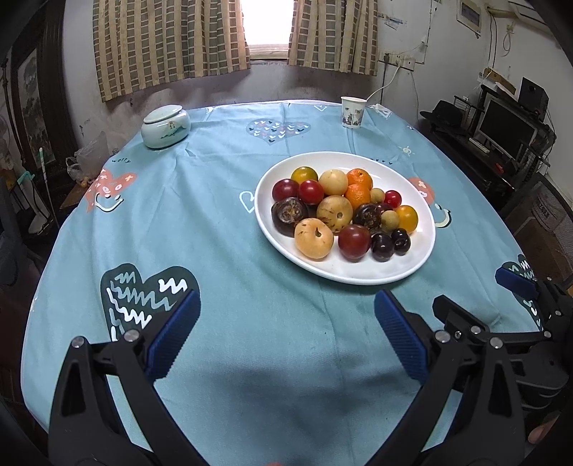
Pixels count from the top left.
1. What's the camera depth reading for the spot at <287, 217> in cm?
Its depth is about 26.1 centimeters.
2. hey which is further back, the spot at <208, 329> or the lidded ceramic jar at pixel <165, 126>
It would be the lidded ceramic jar at pixel <165, 126>.
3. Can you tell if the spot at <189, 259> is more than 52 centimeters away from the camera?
no
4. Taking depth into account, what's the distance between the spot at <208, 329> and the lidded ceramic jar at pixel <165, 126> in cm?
It's about 46.6 centimeters.
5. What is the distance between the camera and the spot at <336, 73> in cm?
Looks like 96.8 centimeters.
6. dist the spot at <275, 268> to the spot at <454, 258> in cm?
My estimate is 26.3 centimeters.
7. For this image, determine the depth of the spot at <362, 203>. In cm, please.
Somewhere near 26.4 centimeters.
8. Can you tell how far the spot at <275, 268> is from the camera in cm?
Somewhere near 25.0 centimeters.
